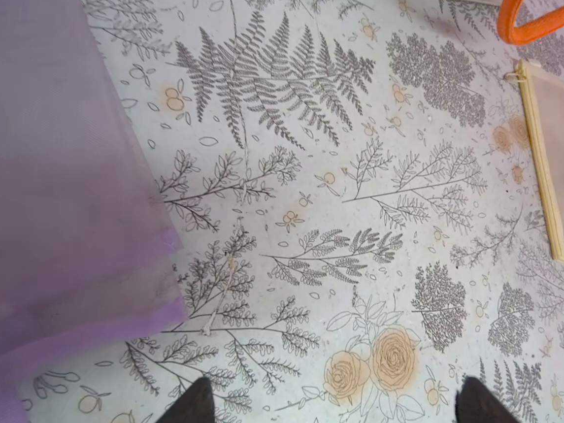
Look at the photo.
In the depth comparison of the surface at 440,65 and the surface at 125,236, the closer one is the surface at 125,236.
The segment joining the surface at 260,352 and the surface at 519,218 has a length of 28 centimeters.
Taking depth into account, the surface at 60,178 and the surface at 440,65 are 32 centimeters apart.
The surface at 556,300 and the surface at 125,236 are 38 centimeters apart.
